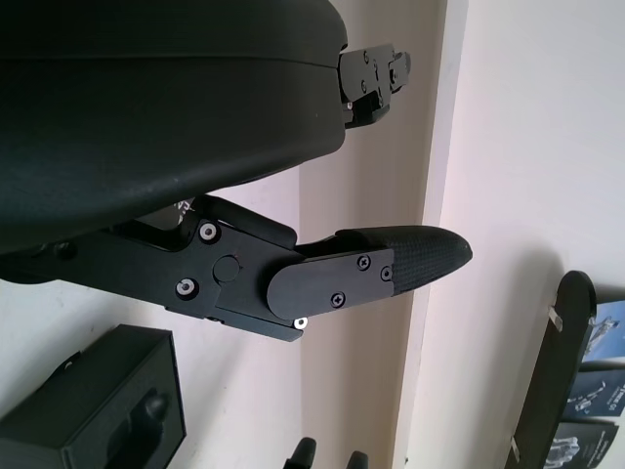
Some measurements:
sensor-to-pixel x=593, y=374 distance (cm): 68.3
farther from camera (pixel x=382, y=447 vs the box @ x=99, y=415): pixel x=382, y=447
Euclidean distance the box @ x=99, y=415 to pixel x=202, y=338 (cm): 15.1
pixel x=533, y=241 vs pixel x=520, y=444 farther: pixel x=520, y=444
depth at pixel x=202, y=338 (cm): 31.2
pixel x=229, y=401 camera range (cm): 36.7
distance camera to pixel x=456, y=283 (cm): 67.1
